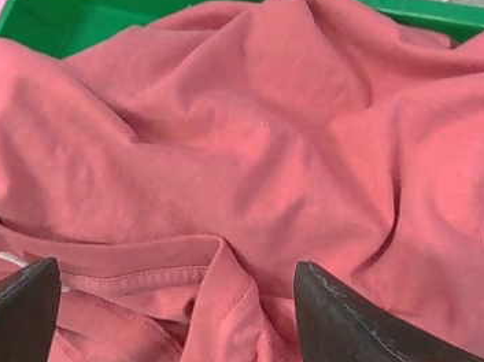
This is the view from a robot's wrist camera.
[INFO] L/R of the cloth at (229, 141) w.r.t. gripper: Right
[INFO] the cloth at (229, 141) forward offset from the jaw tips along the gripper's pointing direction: 10.7 centimeters
